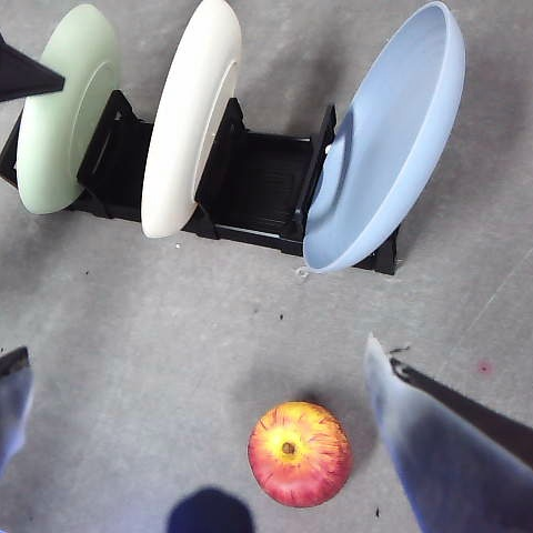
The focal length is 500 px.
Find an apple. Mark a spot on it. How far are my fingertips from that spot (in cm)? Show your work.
Where the fingertips would meet: pixel (202, 361), depth ≈ 13.4 cm
Apple: pixel (300, 453), depth ≈ 34.3 cm
Ahead = object depth − fingertip depth = 34.3 − 13.4 = 20.9 cm
Right of the fingertips ≈ 6.6 cm
Down from the fingertips ≈ 10.3 cm
Total distance = √(ahead² + right² + down²) = √(20.9² + 6.6² + 10.3²) = 24.2 cm
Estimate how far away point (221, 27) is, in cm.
34.6
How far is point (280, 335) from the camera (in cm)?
43.7
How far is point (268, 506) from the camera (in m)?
0.39
